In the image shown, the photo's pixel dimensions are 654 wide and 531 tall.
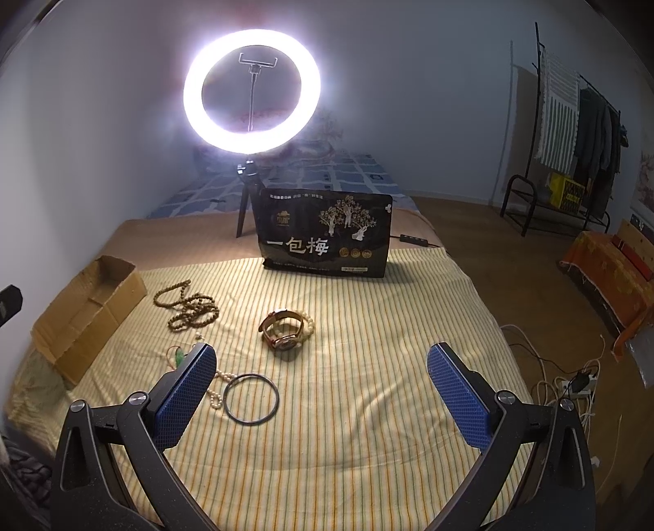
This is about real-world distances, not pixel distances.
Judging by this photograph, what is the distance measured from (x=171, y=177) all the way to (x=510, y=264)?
175.1 centimetres

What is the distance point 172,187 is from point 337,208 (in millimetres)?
929

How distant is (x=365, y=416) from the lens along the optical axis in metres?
0.250

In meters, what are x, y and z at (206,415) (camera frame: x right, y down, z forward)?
(-0.137, 0.172, 0.242)

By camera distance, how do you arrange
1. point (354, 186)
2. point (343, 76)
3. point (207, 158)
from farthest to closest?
1. point (343, 76)
2. point (207, 158)
3. point (354, 186)

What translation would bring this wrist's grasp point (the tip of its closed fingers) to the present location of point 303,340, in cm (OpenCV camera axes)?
(-2.7, 6.0, 21.6)

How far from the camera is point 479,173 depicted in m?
1.607

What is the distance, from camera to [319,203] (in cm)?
41.7

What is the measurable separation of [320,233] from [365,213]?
0.278ft

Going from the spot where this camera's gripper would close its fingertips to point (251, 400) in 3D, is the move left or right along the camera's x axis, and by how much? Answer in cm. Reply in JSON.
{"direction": "left", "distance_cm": 8.5}

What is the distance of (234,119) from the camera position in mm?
390

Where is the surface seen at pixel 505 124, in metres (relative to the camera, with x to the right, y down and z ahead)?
(1.444, -1.161, 1.328)

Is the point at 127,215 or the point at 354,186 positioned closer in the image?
the point at 127,215

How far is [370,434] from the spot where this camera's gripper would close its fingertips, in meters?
0.184

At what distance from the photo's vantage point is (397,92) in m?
1.289

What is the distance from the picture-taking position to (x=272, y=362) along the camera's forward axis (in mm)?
311

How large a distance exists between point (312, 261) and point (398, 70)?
157.7 cm

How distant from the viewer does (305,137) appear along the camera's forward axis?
1.108 metres

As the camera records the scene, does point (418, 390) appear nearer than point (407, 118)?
Yes

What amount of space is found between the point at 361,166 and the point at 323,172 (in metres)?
0.280

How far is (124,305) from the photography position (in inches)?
13.57

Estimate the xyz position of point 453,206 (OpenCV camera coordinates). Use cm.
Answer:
(100.2, -49.5, 167.7)

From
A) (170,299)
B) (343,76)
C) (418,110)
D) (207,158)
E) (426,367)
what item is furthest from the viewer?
(418,110)

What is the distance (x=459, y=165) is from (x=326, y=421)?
6.380 feet

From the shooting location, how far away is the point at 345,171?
1140 millimetres

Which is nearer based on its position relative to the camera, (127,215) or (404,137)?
(127,215)

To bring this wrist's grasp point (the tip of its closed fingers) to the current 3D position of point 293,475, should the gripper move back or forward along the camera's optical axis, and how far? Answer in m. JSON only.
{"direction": "forward", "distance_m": 0.066}
